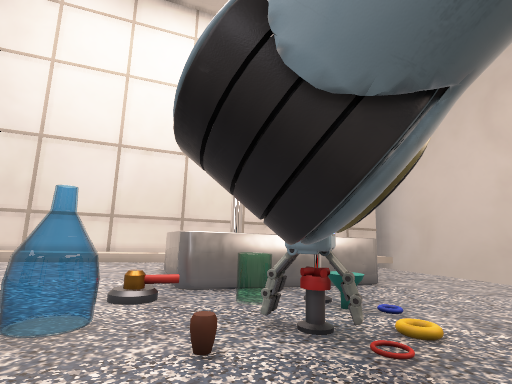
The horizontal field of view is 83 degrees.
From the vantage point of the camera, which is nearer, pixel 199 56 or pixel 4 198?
pixel 199 56

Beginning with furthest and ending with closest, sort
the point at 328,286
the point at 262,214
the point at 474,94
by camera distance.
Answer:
the point at 474,94, the point at 328,286, the point at 262,214

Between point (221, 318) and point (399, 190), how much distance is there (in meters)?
2.016

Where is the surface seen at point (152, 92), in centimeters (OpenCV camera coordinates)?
(-58.3, -56.1, 163.6)

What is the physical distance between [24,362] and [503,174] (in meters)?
1.968

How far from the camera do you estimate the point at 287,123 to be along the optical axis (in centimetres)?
9.3

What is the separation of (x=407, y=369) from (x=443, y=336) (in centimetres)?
15.6

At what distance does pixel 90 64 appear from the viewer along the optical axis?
1.540 metres

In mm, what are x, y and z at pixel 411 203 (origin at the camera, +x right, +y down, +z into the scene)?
(1083, 80, 2022)

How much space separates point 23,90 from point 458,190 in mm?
2404

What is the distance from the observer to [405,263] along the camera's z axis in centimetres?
202.5

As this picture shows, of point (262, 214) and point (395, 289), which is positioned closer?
point (262, 214)

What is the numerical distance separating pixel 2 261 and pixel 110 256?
0.395 meters

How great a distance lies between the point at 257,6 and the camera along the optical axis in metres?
0.096

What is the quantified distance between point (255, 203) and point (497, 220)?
189.4cm

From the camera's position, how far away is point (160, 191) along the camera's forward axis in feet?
5.174

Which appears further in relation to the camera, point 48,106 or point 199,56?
point 48,106

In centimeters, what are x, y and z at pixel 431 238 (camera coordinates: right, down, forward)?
(112.3, 29.8, 185.9)

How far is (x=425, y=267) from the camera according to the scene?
1.880 meters

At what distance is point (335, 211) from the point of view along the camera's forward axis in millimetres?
105

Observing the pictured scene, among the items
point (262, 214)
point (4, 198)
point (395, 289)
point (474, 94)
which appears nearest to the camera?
point (262, 214)

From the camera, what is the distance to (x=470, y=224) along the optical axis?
1.644 metres

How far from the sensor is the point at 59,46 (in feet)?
4.916
